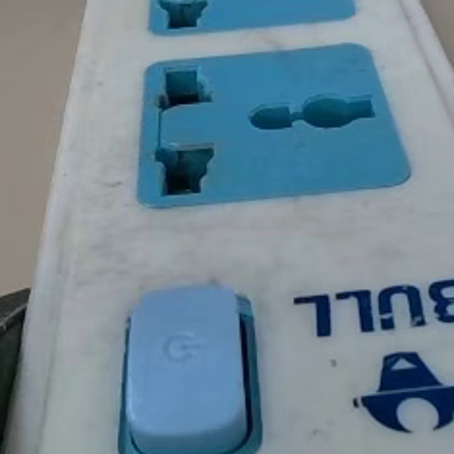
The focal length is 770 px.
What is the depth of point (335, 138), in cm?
9.5
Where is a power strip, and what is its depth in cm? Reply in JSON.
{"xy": [312, 408], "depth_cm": 6.7}
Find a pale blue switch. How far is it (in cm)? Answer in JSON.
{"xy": [186, 406], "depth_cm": 6.6}
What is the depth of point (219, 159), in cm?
9.3
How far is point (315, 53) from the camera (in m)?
0.11
